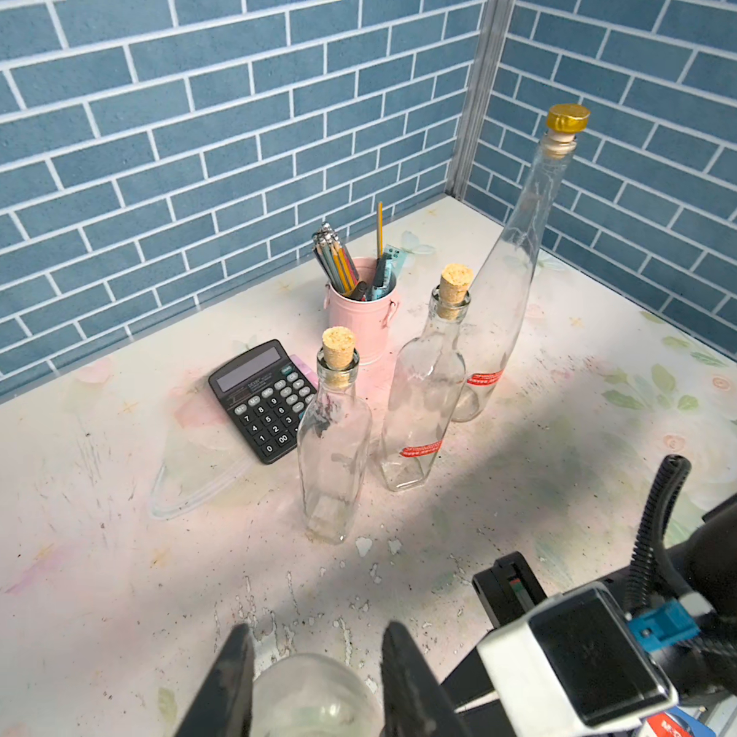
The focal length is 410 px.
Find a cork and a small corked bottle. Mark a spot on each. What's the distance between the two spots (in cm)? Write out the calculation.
Cork: pixel (338, 336), depth ≈ 28.2 cm
Small corked bottle: pixel (338, 418), depth ≈ 32.3 cm
Difference in the image plane ≈ 5.5 cm
Depth difference = 32.3 - 28.2 = 4.1 cm
Straight-line distance = √(difference in the image plane² + depth difference²) = √(5.5² + 4.1²) = 6.9 cm
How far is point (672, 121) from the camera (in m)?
0.598
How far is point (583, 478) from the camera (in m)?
0.518
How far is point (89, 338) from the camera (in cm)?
64.8
